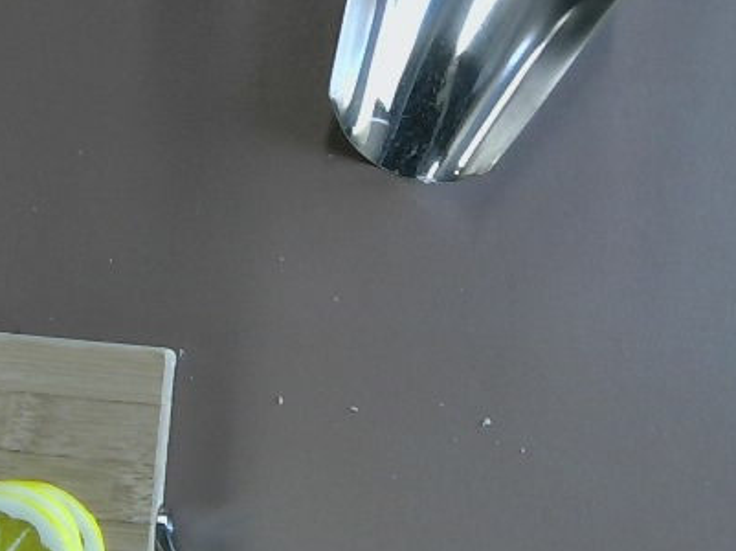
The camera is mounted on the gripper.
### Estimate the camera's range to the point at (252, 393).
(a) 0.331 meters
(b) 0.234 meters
(a) 0.331 meters

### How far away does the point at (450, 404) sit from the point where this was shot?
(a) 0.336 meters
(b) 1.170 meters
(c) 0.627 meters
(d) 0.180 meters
(a) 0.336 meters

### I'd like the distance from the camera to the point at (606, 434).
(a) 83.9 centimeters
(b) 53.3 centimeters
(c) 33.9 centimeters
(c) 33.9 centimeters

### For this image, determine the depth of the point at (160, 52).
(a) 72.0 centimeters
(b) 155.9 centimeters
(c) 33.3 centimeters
(c) 33.3 centimeters

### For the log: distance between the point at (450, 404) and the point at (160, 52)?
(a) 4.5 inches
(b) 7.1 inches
(b) 7.1 inches

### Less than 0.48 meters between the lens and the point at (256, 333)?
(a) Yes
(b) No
(a) Yes

